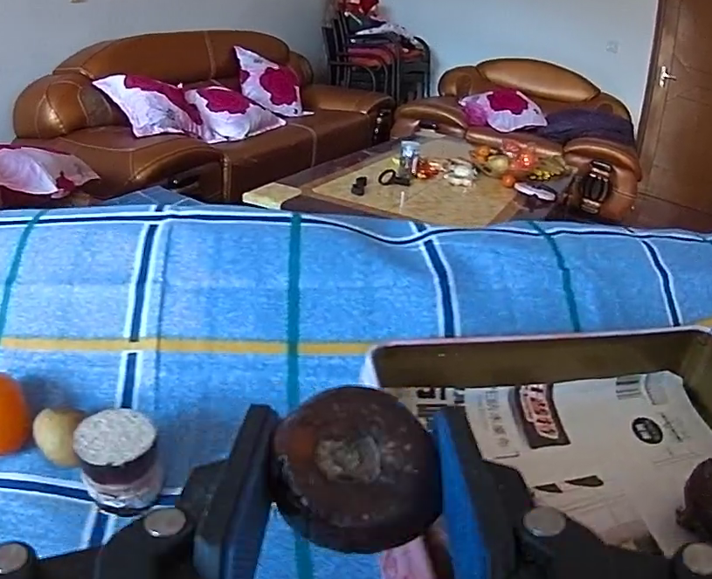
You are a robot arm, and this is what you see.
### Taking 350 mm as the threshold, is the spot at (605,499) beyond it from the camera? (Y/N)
N

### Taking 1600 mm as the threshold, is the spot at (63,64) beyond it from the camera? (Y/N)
Y

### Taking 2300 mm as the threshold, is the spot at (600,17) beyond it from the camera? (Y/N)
Y

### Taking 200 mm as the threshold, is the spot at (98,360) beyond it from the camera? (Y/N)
Y

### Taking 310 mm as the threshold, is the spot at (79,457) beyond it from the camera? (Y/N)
N

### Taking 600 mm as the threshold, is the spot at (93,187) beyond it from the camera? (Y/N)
Y

